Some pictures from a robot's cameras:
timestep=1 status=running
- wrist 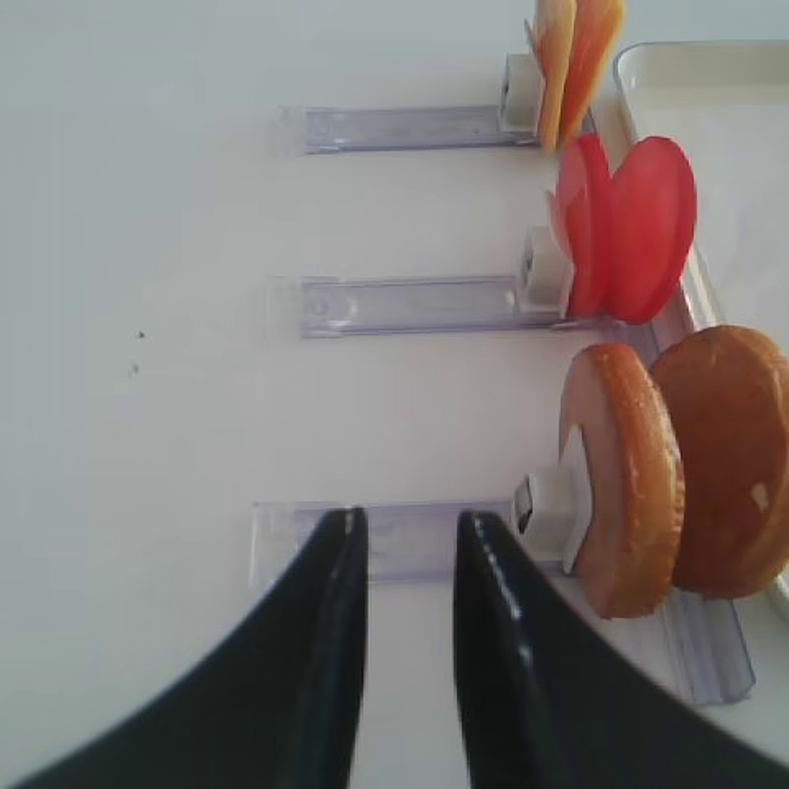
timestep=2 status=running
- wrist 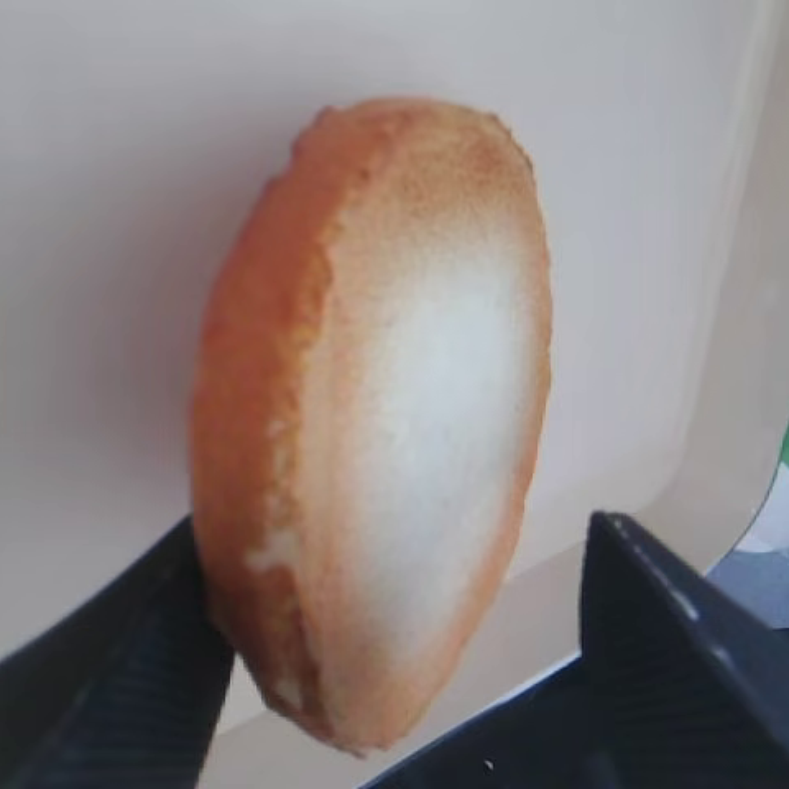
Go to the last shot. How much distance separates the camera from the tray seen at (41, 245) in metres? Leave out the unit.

0.116

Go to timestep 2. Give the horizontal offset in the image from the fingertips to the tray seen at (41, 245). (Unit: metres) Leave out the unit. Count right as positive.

-0.053

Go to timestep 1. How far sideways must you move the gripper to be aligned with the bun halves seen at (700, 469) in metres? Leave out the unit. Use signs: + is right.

+0.105

